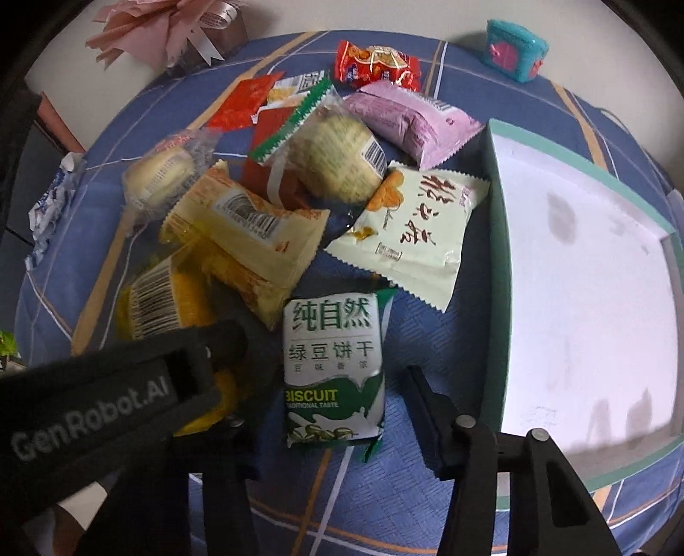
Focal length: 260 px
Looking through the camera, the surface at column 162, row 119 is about 22.2 cm away.
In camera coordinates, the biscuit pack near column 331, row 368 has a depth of 10.0 cm.
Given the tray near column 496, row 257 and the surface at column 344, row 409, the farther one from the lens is the tray near column 496, row 257.
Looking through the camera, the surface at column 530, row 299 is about 12.3 cm away.
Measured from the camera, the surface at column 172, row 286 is 8.6 cm away.
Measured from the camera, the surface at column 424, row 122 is 12.8 cm away.
